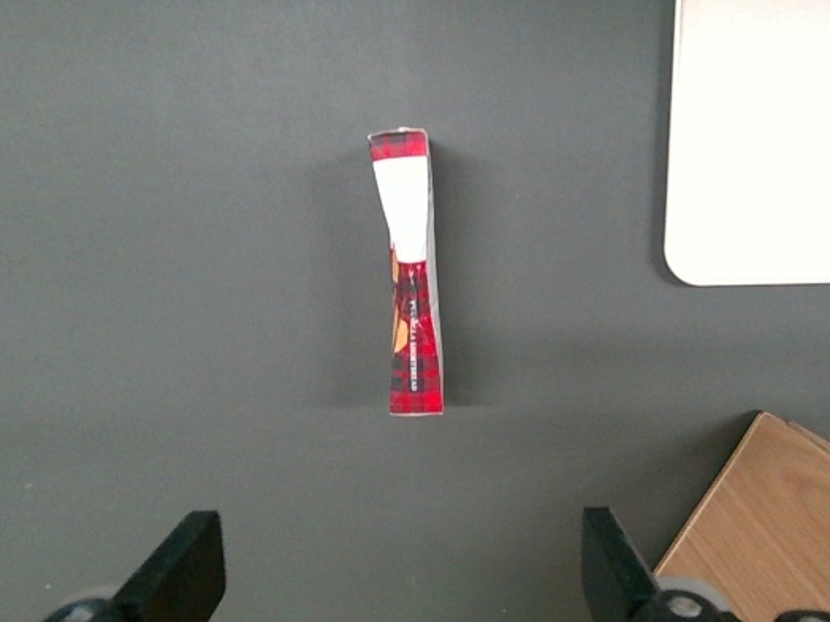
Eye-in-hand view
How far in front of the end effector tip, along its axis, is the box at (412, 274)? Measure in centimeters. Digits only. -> 28.5
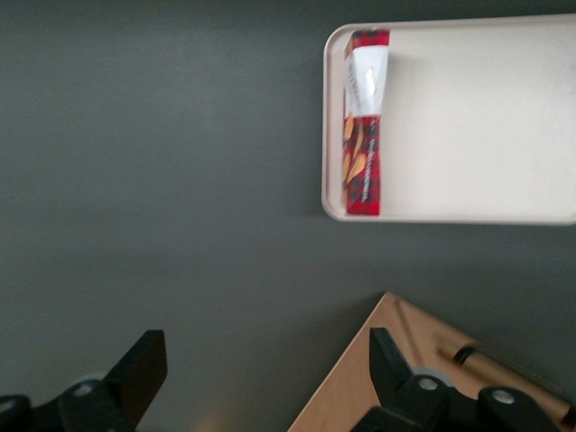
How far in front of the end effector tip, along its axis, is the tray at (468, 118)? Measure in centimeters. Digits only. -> 33.6
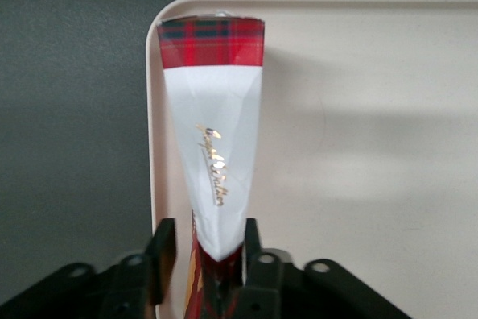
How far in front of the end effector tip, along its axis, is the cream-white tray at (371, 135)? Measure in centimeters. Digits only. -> 6.2
